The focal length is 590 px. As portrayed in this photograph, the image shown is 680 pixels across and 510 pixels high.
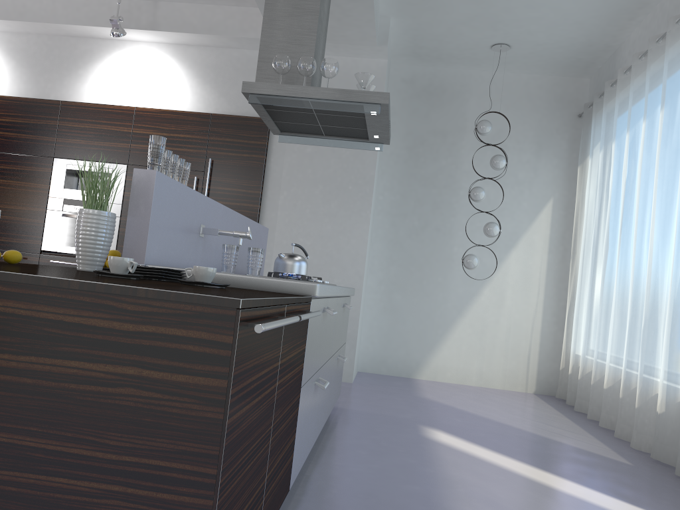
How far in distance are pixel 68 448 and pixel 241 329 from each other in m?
0.46

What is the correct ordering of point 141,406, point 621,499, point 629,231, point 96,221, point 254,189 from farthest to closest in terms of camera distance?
point 254,189 > point 629,231 > point 621,499 > point 96,221 > point 141,406

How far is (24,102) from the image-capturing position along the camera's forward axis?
6.11 metres

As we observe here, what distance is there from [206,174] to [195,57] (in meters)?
1.24

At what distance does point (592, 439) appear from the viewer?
431 centimetres

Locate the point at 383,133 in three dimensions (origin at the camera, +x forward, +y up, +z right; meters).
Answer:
(4.20, 0.87, 0.31)

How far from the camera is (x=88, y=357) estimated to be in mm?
1290

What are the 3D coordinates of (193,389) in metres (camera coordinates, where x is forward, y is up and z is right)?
(1.26, -0.29, -0.31)

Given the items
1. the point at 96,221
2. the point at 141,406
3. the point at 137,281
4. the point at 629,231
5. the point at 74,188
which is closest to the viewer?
the point at 141,406

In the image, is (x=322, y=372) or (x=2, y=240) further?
(x=2, y=240)

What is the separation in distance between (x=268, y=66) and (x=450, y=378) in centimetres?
399

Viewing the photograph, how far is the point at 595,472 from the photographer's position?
3.43 meters

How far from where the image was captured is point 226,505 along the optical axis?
132 centimetres

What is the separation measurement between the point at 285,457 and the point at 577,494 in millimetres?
1698

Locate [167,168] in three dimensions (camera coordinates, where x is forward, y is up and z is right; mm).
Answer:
(2596, 382, -762)

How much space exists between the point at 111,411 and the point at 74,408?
86mm

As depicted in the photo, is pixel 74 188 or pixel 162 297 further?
pixel 74 188

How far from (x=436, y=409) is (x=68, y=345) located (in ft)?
12.9

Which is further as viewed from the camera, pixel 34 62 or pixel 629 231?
pixel 34 62

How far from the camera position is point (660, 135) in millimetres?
4236

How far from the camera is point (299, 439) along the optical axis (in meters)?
2.45

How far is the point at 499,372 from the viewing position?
21.0 ft

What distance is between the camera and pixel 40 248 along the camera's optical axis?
600cm
